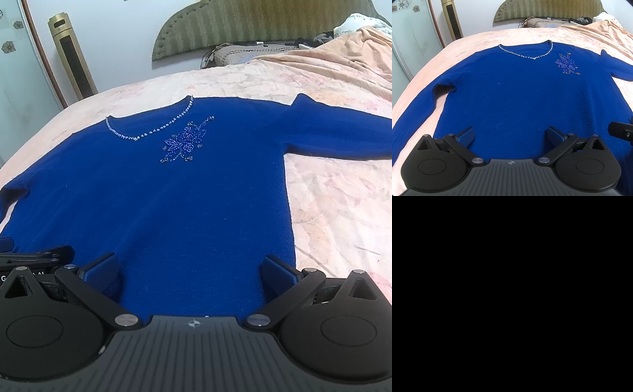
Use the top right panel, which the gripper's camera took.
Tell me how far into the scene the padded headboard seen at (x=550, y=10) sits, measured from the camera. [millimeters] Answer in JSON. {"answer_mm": 1068}
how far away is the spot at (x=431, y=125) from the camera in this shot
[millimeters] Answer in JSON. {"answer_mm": 187}
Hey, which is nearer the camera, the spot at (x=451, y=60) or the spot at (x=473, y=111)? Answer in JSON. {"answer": "spot at (x=473, y=111)"}
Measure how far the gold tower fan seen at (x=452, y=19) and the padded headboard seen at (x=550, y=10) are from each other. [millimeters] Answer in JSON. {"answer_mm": 1205}
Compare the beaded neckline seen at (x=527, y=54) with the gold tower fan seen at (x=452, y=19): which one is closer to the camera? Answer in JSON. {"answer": "beaded neckline"}
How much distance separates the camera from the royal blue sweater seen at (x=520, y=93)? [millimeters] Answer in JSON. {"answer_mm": 199}
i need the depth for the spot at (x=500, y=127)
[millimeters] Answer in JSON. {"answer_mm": 167}
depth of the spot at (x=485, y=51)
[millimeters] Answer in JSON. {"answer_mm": 343}
